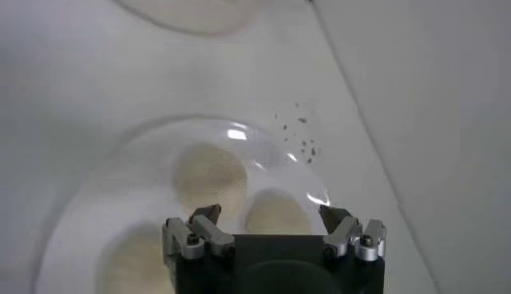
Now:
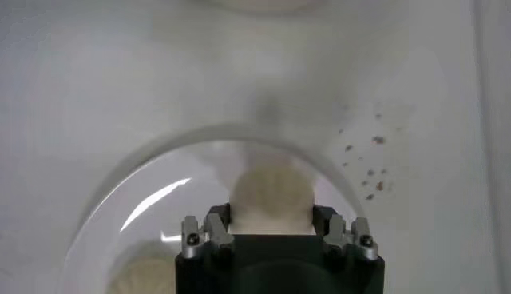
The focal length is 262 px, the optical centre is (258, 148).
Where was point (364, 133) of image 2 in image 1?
[293, 115]
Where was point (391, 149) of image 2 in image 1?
[314, 126]
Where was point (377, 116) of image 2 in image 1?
[298, 102]
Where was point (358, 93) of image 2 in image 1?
[281, 86]
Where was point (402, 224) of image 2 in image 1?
[335, 181]
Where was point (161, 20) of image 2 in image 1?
out of view
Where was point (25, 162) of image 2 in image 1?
out of view
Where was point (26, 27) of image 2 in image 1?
out of view
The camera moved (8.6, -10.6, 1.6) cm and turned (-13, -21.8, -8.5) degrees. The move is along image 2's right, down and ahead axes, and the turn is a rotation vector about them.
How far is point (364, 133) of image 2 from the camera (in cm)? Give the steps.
In image 1: (293, 115)
Lens distortion: small
Without the rotation = (293, 115) rotated by (13, 21.8, 8.5) degrees = (423, 57)
Disparity in y = 57 - 133 = -76 px
Pixels from centre = 57 - 148 = -91 px
Depth = (focal length * move down - pixels from centre * move ahead) / disparity = (262 * (-10.6) - (-91) * 1.6) / (-76) = (-2777.2 - (-145.6)) / (-76) = -2631.6 / (-76) = 34.6 cm
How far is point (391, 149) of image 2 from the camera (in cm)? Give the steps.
In image 1: (314, 126)
Lens distortion: small
Without the rotation = (314, 126) rotated by (13, 21.8, 8.5) degrees = (449, 73)
Disparity in y = 73 - 149 = -76 px
Pixels from centre = 73 - 148 = -75 px
Depth = (focal length * move down - pixels from centre * move ahead) / disparity = (262 * (-10.6) - (-75) * 1.6) / (-76) = (-2777.2 - (-120)) / (-76) = -2657.2 / (-76) = 35.0 cm
